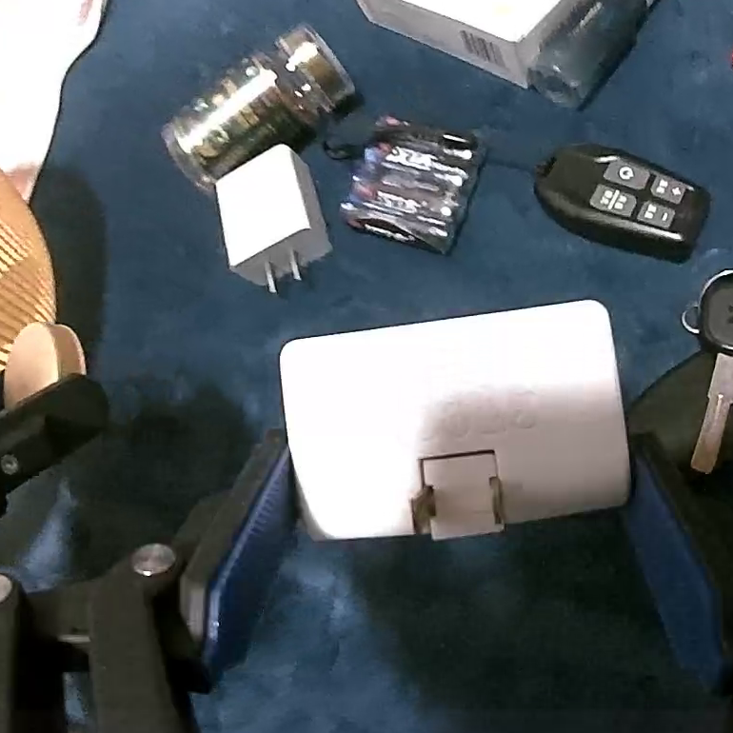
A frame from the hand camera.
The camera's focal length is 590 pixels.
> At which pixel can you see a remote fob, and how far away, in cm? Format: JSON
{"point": [619, 201], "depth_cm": 20.1}
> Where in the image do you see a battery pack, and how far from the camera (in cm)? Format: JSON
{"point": [415, 188], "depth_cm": 23.0}
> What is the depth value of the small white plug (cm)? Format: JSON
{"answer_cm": 23.2}
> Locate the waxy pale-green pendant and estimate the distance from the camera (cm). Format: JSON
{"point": null, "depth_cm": null}
